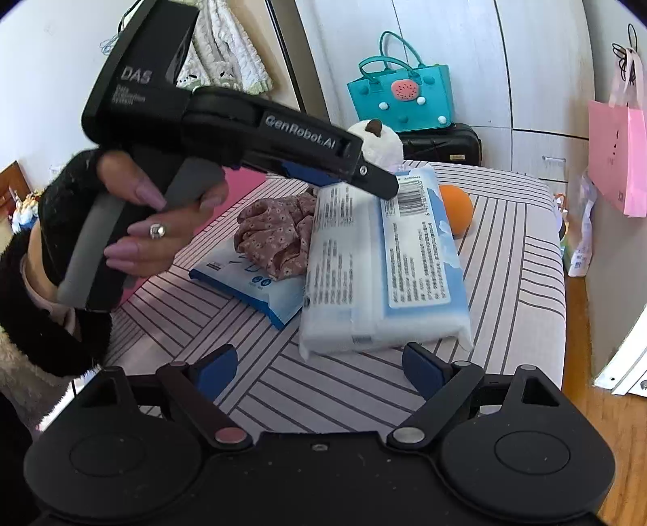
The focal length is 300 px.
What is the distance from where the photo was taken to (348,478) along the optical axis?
44 millimetres

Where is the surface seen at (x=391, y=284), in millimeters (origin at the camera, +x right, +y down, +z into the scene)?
(41, 2, 167)

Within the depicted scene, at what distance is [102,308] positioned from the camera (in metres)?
0.145

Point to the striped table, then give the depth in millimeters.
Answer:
(505, 282), 176 millimeters

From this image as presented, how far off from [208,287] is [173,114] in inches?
6.58

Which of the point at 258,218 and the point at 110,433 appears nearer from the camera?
the point at 110,433

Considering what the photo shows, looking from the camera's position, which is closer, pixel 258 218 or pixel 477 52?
pixel 258 218

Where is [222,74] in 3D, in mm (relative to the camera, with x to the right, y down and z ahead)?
(-382, -824, 950)

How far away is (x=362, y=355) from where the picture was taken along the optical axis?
166 millimetres

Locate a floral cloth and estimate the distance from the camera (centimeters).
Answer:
(275, 234), 21.1 centimeters

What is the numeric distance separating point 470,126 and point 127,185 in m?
1.099

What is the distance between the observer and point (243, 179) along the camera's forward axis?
0.382m

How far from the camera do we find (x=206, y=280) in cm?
24.9

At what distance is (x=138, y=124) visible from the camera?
112 millimetres

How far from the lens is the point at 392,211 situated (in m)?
0.197

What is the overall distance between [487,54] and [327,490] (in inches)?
44.54

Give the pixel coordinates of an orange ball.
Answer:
(457, 208)

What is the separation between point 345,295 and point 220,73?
3.951 feet

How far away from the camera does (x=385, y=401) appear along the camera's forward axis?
14.1cm

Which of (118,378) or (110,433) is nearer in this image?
(110,433)
